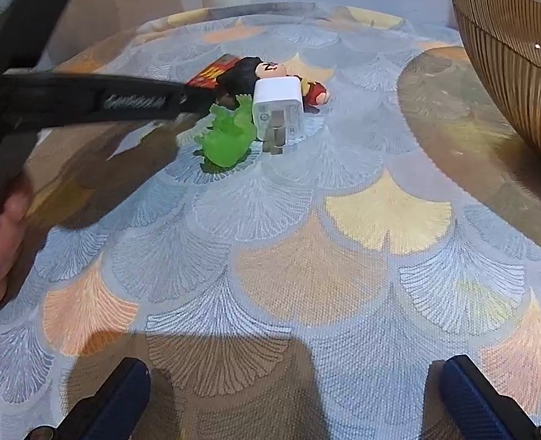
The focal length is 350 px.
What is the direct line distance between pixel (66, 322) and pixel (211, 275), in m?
About 0.072 m.
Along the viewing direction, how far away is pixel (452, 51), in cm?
About 24.6 cm.
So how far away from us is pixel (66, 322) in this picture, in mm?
About 131 mm.
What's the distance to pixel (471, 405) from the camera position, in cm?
About 7.4 cm.
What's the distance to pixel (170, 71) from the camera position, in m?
About 0.254 m.
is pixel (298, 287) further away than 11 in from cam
No.
